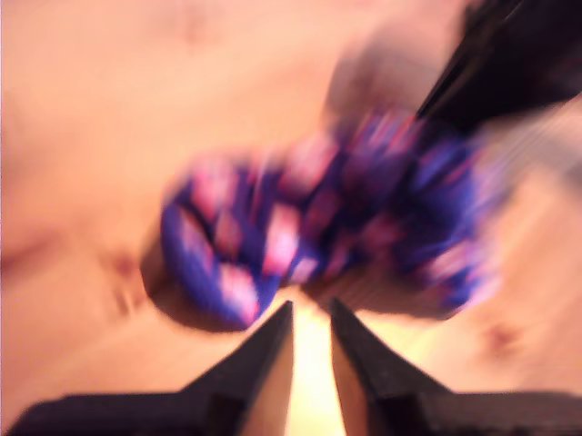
Measure the straight-line distance from the spot at pixel [512, 79] to the spot at pixel [32, 50]. I need it in inches. Format: JSON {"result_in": 11.0}
How far back from the lens is the spot at pixel [73, 329], in inches? Format: JSON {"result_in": 6.9}
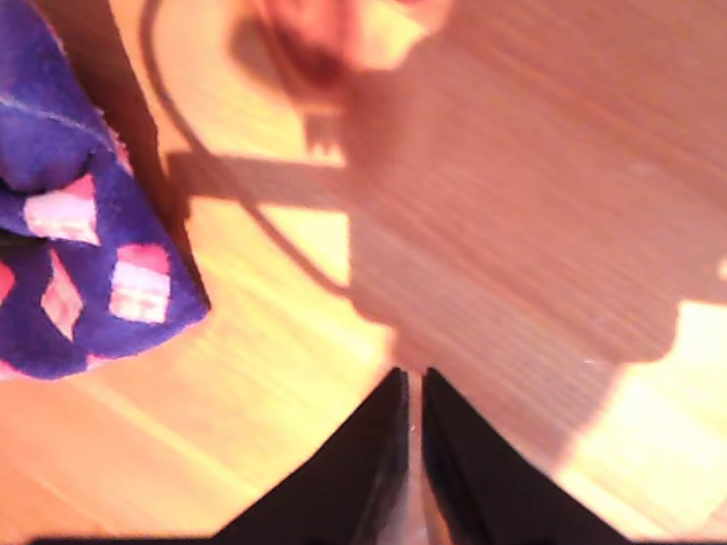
Measure the straight-line distance from the spot at pixel [448, 291] to the spot at pixel [66, 347]. I need it in inches. Format: JSON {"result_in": 4.2}
How far back from the lens is the spot at pixel [448, 291], in inches? Format: JSON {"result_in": 7.2}
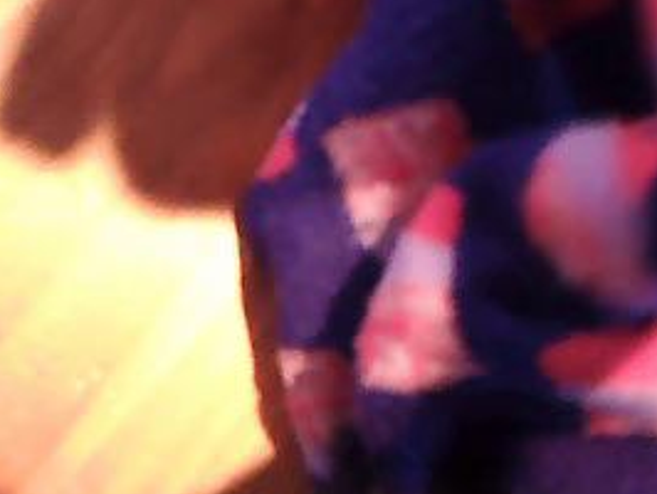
Measure the straight-line distance from the spot at pixel [480, 92] to the spot at pixel [613, 13]. I need it in inches. Format: JSON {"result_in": 0.6}
How far back from the lens is the spot at pixel [480, 92], in inches? Format: JSON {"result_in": 4.6}
